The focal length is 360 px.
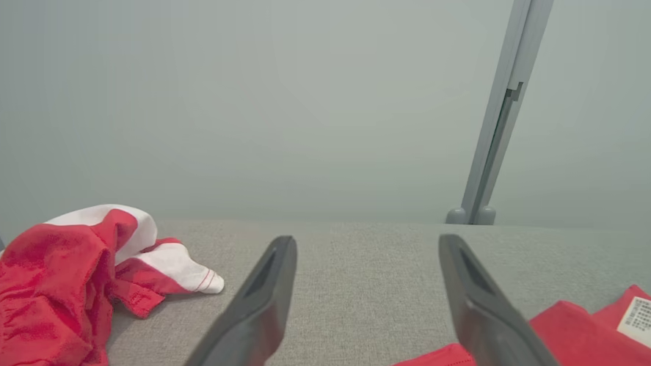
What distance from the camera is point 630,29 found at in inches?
22.68

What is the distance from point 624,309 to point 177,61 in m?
0.669

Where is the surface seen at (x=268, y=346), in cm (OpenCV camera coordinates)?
(-1.3, 3.7, 8.3)

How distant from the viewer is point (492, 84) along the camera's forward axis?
624 millimetres

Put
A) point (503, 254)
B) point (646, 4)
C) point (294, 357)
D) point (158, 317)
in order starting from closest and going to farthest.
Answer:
point (294, 357), point (158, 317), point (503, 254), point (646, 4)

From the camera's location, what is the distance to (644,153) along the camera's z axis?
0.682 m

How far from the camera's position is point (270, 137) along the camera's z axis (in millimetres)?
674

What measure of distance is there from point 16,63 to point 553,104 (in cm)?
91.6

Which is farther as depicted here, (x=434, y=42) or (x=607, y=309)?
(x=434, y=42)

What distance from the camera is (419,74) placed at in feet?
2.029

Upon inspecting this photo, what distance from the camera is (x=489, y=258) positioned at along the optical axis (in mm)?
376

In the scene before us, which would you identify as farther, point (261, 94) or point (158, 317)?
point (261, 94)

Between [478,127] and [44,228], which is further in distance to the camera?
[478,127]

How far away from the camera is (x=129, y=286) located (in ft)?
0.995

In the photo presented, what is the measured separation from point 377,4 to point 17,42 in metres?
0.555

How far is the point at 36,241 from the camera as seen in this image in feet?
0.958

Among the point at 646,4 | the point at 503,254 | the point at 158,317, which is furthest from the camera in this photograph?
the point at 646,4

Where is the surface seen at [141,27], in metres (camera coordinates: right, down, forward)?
(-0.278, -0.236, 0.594)

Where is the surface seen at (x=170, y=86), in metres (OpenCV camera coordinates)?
(-0.250, -0.156, 0.635)

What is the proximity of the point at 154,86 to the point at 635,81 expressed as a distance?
0.862m

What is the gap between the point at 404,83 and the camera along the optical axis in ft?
2.054

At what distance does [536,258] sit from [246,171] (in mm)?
513

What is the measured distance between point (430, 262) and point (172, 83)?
0.506 m
